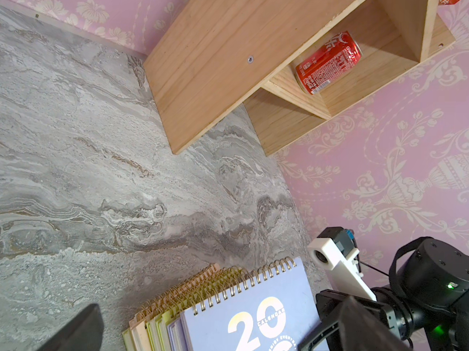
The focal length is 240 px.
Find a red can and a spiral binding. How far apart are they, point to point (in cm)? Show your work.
Red can: pixel (339, 54), depth ≈ 44.7 cm
Spiral binding: pixel (281, 264), depth ≈ 28.5 cm
Difference across the image ≈ 34.0 cm
Depth difference = 44.7 - 28.5 = 16.2 cm
Straight-line distance = √(difference across the image² + depth difference²) = √(34.0² + 16.2²) = 37.7 cm
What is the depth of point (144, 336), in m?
0.252
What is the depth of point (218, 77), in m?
0.387
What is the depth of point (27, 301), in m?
0.228
